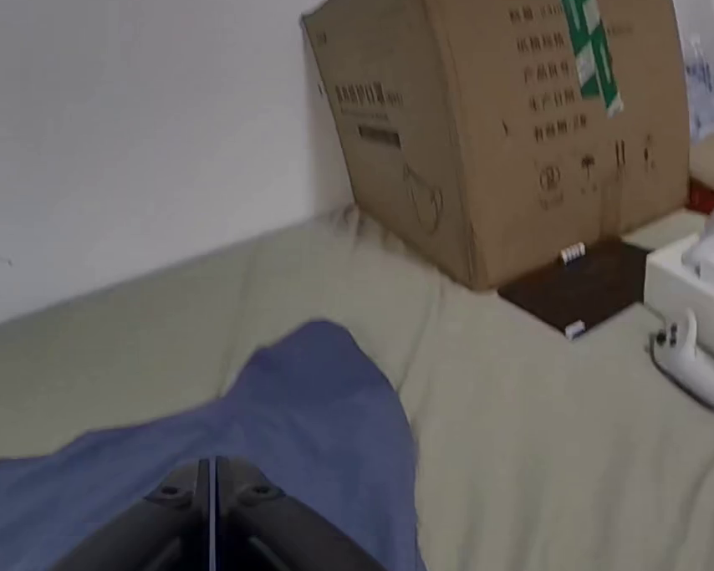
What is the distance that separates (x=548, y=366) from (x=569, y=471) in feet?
0.51

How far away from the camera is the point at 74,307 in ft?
3.31

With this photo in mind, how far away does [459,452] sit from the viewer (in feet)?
1.48

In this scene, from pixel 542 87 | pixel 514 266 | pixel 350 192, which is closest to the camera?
pixel 542 87

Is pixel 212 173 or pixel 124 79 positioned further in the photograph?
pixel 212 173

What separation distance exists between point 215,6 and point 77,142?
1.554 feet

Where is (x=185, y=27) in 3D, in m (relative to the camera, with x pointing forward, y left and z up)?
(0.952, 0.368, 0.612)

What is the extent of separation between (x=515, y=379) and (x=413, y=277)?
0.31 m

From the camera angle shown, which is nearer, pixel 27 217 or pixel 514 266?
pixel 514 266

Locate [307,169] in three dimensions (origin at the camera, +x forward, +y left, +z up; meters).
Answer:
(1.181, 0.119, 0.294)

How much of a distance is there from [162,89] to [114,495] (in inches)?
35.89

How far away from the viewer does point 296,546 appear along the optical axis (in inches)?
2.93

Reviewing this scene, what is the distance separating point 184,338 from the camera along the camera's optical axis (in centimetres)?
76.1

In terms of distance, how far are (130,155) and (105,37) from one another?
0.30 meters

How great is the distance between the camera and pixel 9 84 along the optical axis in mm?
841

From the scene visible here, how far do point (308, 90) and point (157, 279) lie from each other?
59.7 centimetres

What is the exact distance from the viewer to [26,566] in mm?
343

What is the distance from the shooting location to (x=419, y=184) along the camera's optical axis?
79.7cm

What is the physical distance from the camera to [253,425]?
51.3 centimetres

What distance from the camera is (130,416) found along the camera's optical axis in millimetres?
577

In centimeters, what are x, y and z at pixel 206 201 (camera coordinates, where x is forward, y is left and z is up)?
(112.1, 36.8, 21.1)

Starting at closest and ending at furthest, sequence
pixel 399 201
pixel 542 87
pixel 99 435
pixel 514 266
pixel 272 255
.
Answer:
pixel 99 435 → pixel 542 87 → pixel 514 266 → pixel 399 201 → pixel 272 255

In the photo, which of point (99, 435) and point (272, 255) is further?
point (272, 255)
